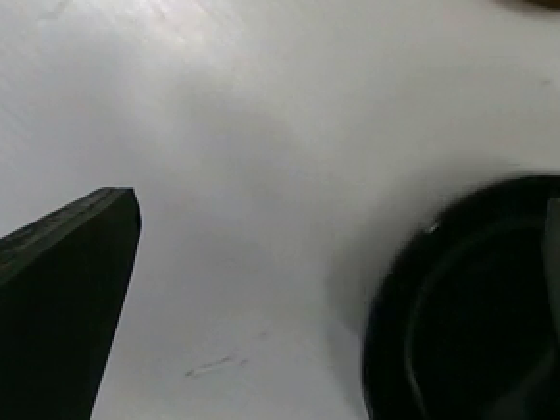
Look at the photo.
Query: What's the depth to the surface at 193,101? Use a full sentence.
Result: The range from the camera to the surface at 193,101 is 328 mm.
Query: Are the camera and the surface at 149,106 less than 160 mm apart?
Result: No
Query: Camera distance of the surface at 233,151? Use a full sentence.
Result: The photo places the surface at 233,151 at a depth of 336 mm.
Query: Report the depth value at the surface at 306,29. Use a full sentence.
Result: The distance between the camera and the surface at 306,29 comes out to 331 mm.
